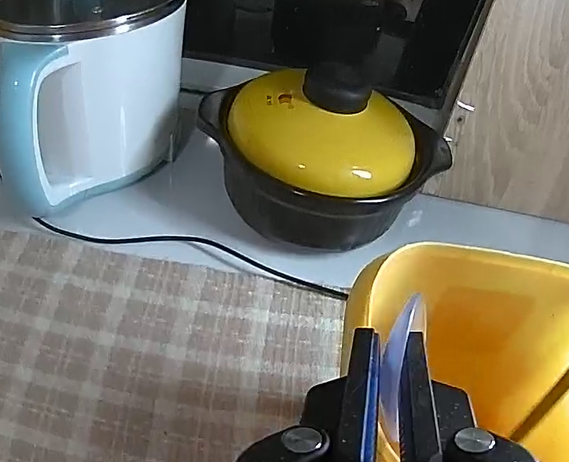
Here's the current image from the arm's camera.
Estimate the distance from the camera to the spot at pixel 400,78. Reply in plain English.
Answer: Around 50.6 centimetres.
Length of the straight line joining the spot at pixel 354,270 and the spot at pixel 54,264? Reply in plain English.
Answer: About 22.7 centimetres.
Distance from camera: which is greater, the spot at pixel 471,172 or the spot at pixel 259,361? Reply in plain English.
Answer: The spot at pixel 471,172, it's more distant.
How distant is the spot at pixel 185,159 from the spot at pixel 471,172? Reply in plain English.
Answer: Looks like 26.7 centimetres.
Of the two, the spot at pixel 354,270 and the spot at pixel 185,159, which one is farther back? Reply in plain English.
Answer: The spot at pixel 185,159, I'd say.
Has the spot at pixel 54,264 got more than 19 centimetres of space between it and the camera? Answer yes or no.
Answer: yes
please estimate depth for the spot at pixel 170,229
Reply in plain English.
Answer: It's about 36.9 centimetres away.
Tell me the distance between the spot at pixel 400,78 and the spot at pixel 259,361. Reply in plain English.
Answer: Close to 35.3 centimetres.
